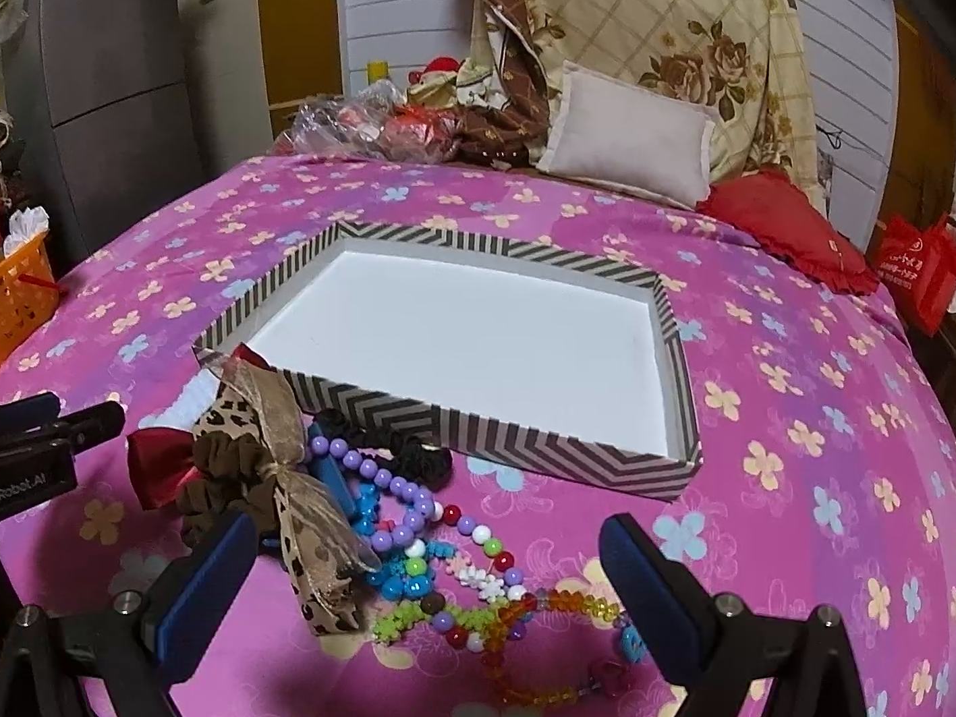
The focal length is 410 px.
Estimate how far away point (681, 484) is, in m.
0.190
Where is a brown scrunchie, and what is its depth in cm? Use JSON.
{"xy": [228, 481], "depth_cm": 17.9}
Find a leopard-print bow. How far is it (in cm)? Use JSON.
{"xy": [302, 542], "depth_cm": 14.7}
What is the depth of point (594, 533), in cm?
19.6
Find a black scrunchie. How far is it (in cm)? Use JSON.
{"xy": [403, 448], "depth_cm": 22.7}
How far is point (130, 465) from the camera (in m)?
0.184
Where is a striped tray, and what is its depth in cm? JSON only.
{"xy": [511, 451], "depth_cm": 21.6}
